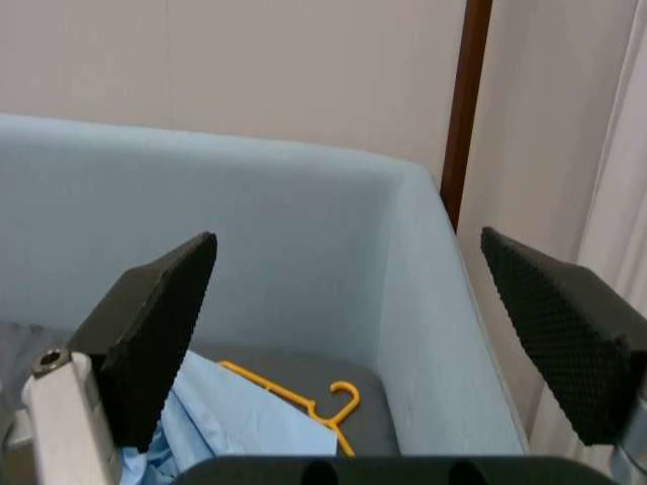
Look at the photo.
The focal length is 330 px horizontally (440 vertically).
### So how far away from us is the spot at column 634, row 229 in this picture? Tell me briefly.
Its depth is about 75.5 cm.

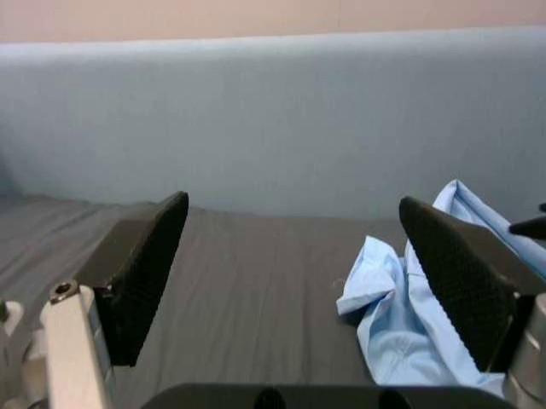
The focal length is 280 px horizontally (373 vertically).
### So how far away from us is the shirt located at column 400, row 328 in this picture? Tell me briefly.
Its depth is about 41.4 cm.

